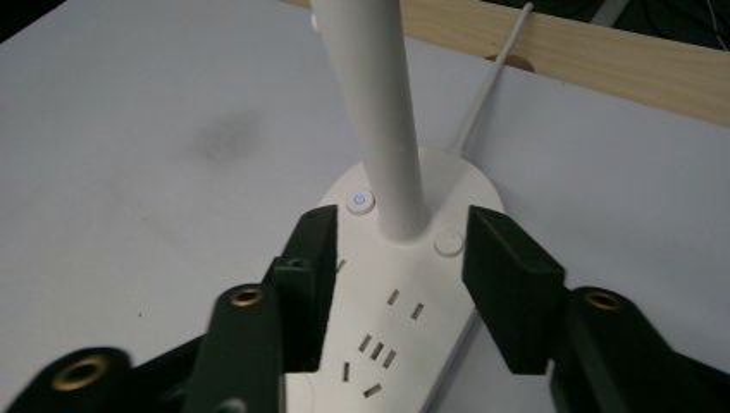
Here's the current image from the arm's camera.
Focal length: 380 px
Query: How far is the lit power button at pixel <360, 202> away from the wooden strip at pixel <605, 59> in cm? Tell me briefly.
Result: I get 21.1 centimetres.
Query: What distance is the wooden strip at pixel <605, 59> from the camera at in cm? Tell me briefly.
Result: I'd estimate 26.4 centimetres.
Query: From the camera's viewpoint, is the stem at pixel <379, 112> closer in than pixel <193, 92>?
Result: Yes
